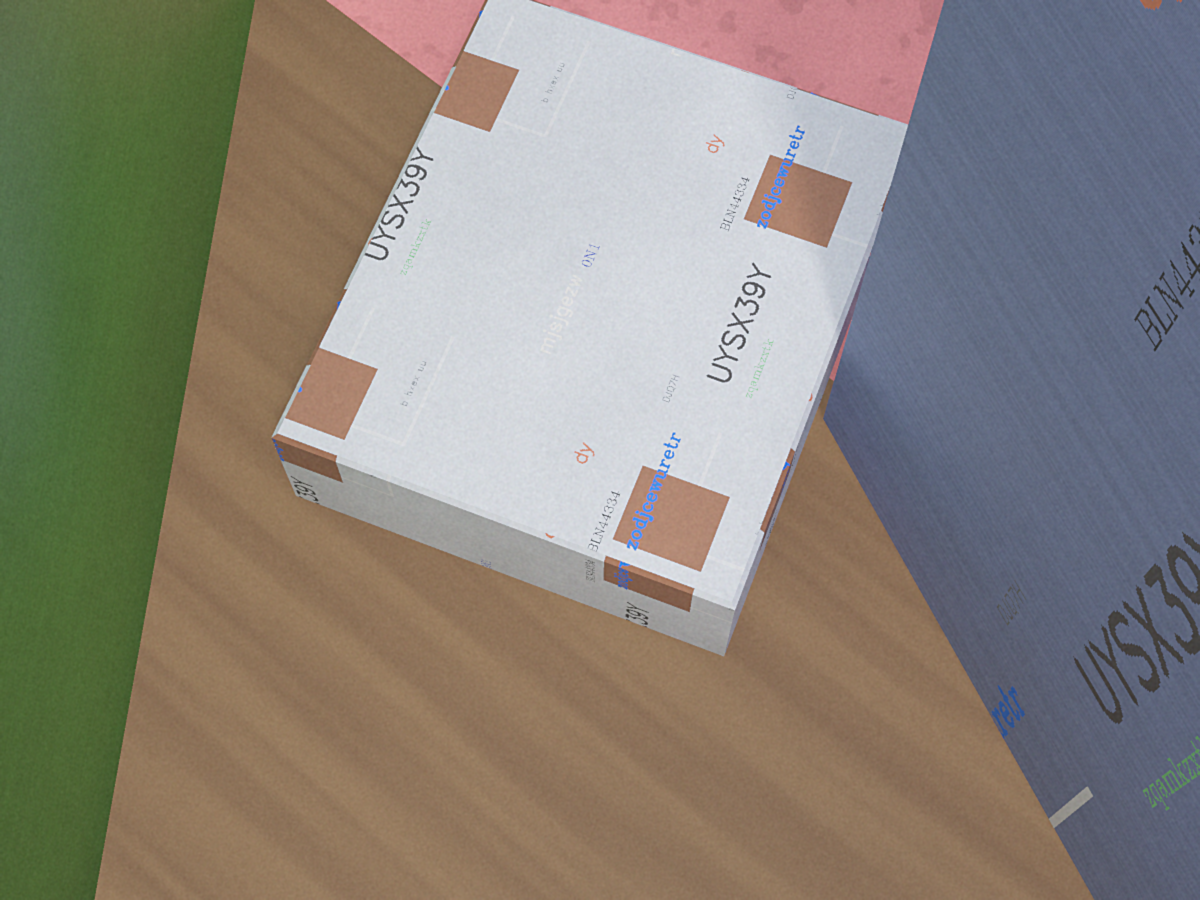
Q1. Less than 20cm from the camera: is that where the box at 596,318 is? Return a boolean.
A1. false

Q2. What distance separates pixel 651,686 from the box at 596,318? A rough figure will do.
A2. About 6cm.

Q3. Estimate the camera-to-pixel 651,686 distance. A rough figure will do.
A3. 31cm.

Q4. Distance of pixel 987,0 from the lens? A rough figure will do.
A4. About 20cm.

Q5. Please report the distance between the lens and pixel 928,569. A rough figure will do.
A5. It's about 30cm away.

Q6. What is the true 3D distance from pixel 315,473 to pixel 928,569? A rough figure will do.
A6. My estimate is 10cm.

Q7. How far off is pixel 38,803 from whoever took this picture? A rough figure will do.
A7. Pixel 38,803 sits about 26cm away.

